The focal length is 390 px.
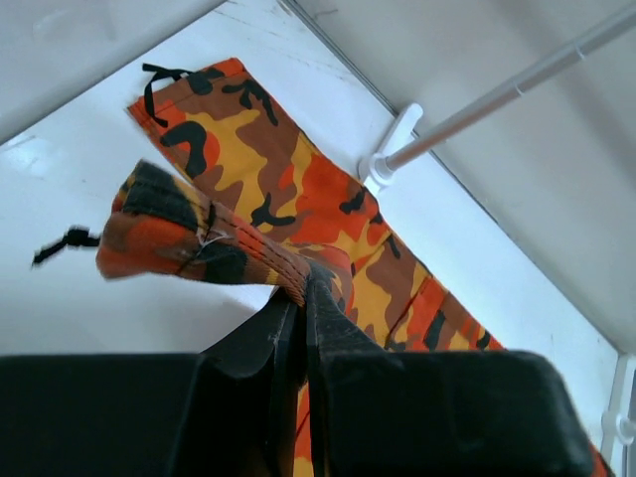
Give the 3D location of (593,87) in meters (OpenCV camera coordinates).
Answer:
(0.392, -0.224, 0.552)

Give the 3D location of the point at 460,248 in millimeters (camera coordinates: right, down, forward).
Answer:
(250, 9, 693)

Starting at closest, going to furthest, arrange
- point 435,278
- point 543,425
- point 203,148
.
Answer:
point 543,425 → point 203,148 → point 435,278

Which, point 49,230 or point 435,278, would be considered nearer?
point 49,230

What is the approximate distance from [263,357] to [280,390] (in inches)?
0.47

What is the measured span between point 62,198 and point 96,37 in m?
0.173

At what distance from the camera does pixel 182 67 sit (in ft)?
1.671

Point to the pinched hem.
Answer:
[249, 253]

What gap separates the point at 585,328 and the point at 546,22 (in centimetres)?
63.1

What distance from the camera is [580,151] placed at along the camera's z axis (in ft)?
2.046

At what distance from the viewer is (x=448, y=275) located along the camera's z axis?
0.656 meters

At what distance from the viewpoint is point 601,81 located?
54.2 centimetres

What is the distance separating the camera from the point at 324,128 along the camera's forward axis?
1.994 ft

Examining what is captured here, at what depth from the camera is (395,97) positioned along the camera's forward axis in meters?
0.715

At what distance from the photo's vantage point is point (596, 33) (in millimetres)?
356

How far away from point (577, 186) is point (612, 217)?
87 millimetres

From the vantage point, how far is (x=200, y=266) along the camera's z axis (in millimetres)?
114

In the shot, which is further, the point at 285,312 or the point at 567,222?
the point at 567,222
